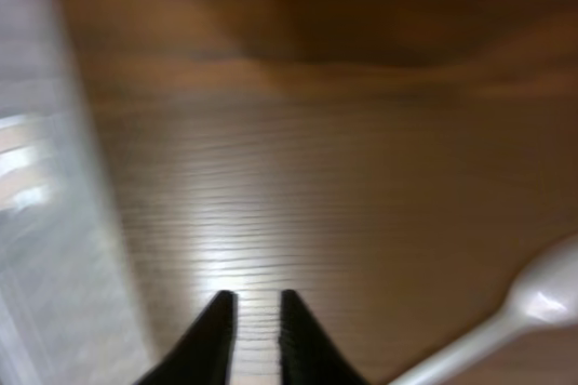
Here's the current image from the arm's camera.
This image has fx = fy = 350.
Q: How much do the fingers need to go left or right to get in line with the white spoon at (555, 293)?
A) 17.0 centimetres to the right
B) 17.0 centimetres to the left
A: A)
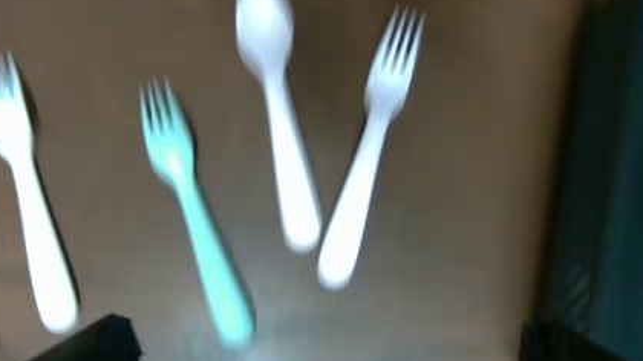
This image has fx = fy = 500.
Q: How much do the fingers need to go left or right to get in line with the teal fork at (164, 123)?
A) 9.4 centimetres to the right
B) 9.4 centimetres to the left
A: B)
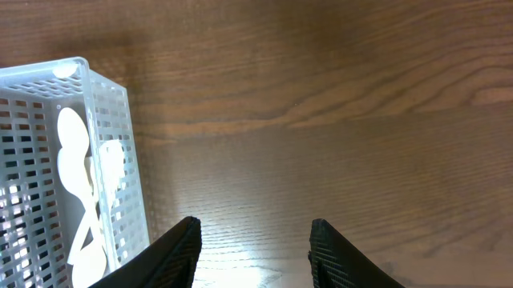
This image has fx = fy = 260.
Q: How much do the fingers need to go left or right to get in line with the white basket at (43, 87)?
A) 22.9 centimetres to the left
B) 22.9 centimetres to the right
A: A)
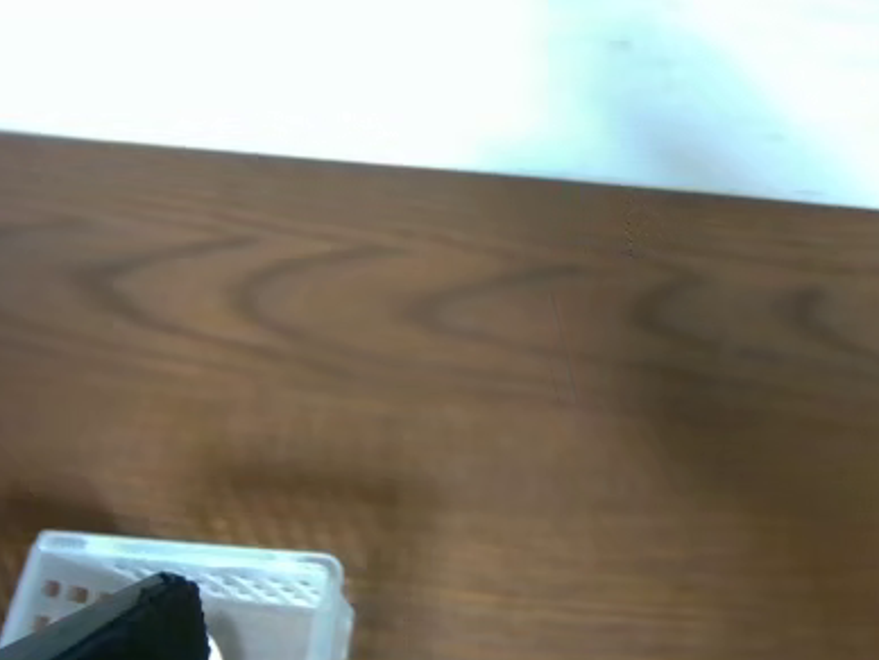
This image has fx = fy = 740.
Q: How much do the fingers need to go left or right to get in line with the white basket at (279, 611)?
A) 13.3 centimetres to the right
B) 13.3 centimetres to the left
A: B)
